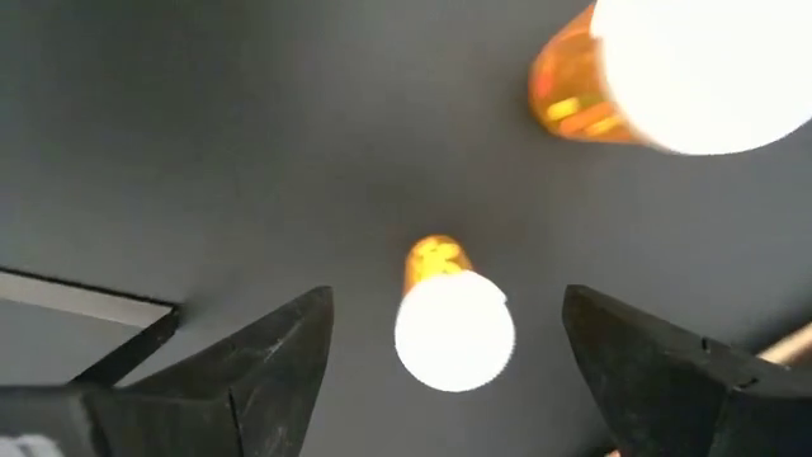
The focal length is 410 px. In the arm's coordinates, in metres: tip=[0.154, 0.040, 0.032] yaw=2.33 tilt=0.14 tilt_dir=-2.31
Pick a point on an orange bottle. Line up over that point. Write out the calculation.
Orange bottle: at (451, 311)
Spot straight below the gripper: (447, 299)
Gap right in the picture: about 0.000 m
Gap up in the picture: about 0.006 m, ignoring height (the point only appears below the landing spot because of the viewpoint)
Picture right, in the arm's axes = (cos(yaw), sin(yaw)) = (cos(2.33), sin(2.33)) = (-0.688, 0.725)
Picture up, in the arm's axes = (-sin(yaw), cos(yaw)) = (-0.725, -0.688)
Move = gap right * picture right + gap up * picture up = 0.000 * (-0.688, 0.725) + 0.006 * (-0.725, -0.688) = (-0.004, -0.004) m
Goal = tip + move = (0.154, 0.040) + (-0.004, -0.004) = (0.150, 0.036) m
Length of the move = sqrt((-0.004)^2 + (-0.004)^2) = 0.006 m
Lined up before moving (within 0.02 m)? 0.006 < 0.02, so yes
